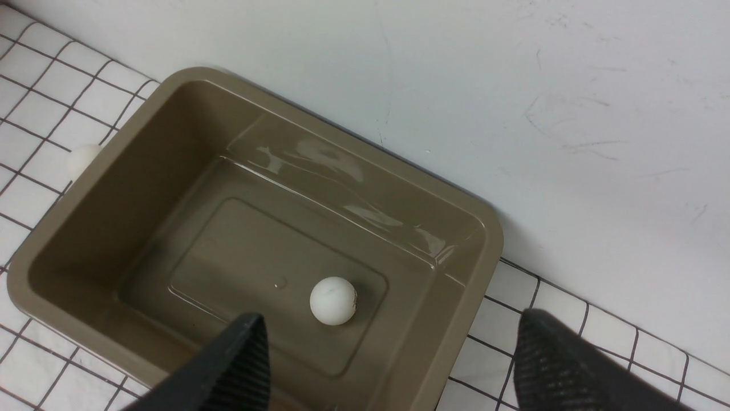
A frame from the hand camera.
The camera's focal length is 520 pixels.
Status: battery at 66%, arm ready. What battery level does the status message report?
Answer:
The battery level is 66%.
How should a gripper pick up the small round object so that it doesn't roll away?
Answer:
Gently, gripping both sides evenly
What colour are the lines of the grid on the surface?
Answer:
The grid lines are black.
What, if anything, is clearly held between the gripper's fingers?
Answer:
Nothing
What is the distance between the camera and the spot at column 604, row 68, in metres?
Answer:
0.259 m
What's the distance from my viewpoint to the box near column 113, row 188, in metres?
Answer:
0.402 m
